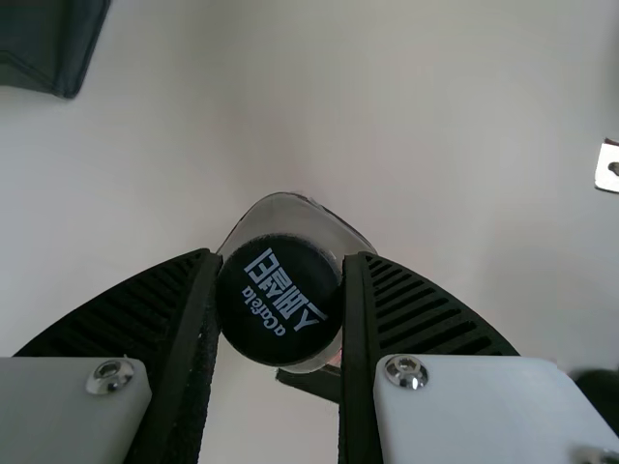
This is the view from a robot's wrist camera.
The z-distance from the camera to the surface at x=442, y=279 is 271 millimetres.
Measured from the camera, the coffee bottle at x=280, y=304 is 114 millimetres away.
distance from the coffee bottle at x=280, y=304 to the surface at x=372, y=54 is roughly 248 millimetres
